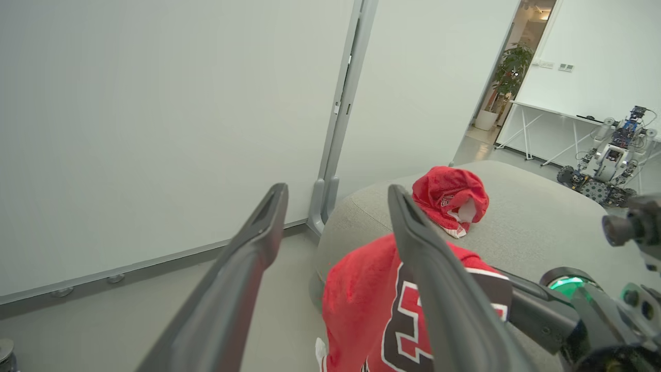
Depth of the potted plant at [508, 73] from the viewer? 401.9 centimeters.
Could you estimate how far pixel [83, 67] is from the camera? 38.5 centimeters.
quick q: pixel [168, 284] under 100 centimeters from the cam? Yes.
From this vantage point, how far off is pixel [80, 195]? 45.8 centimeters.
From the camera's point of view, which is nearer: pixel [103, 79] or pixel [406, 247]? Pixel [406, 247].
